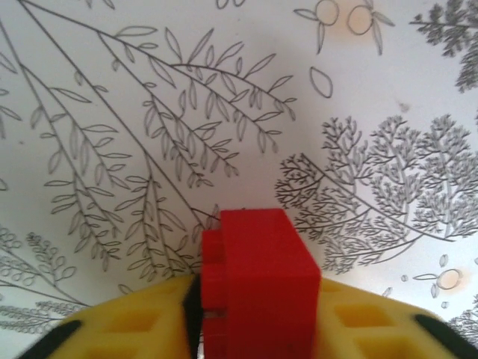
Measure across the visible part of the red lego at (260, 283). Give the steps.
Actual size ≈ 2.6 cm
Endpoints: (202, 283), (319, 283)
Size in the image = 319 - 202 = 117 px
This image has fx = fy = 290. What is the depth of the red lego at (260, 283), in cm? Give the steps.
Distance from the camera = focal length · actual size / size in the image = 290 · 2.6 / 117 = 6.4 cm
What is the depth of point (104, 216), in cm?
8.1
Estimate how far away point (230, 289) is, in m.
0.06
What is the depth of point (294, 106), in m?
0.08
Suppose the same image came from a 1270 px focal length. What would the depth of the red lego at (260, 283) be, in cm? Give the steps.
Distance from the camera = focal length · actual size / size in the image = 1270 · 2.6 / 117 = 28.2 cm
